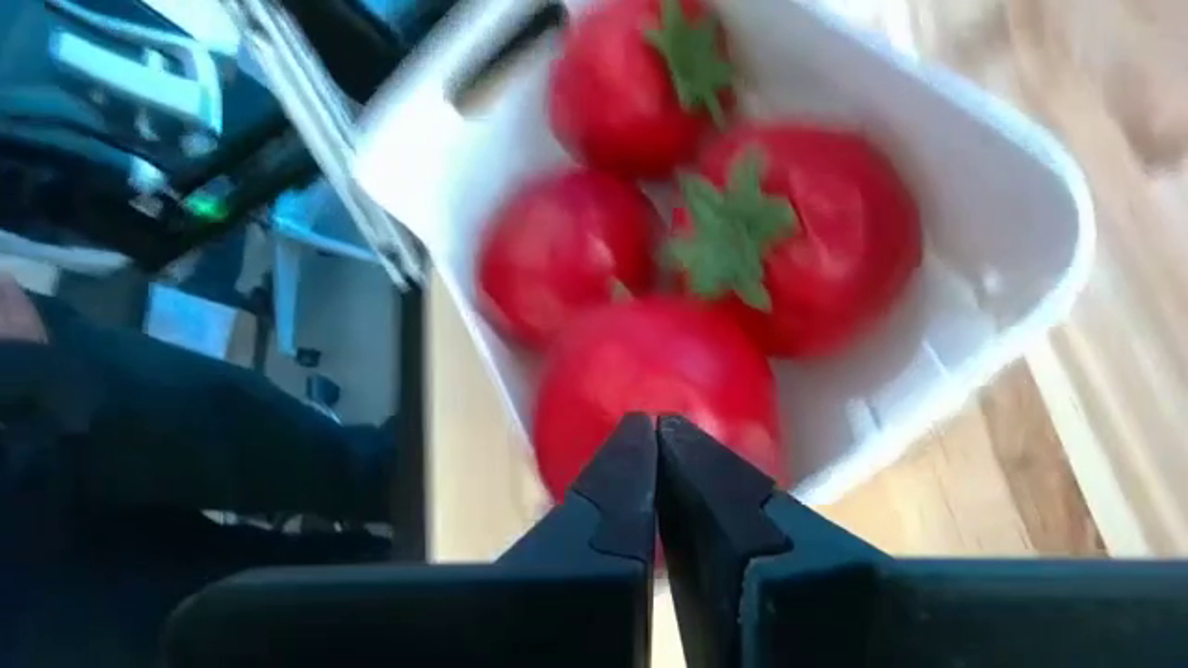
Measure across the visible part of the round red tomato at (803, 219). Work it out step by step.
Physical span ≈ 5.7 cm
Endpoints: (729, 315), (866, 139)
Span in the image = √((866 − 729)² + (315 − 139)²) = 223 px
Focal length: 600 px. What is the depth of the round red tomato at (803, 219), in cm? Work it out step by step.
Distance from the camera = focal length × physical span / span in the image = 600 × 5.7 / 223 = 15.3 cm
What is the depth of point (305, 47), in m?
0.28
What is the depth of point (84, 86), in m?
1.14
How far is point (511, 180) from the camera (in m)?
0.22
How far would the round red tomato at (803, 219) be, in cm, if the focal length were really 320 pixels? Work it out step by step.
Distance from the camera = focal length × physical span / span in the image = 320 × 5.7 / 223 = 8.2 cm
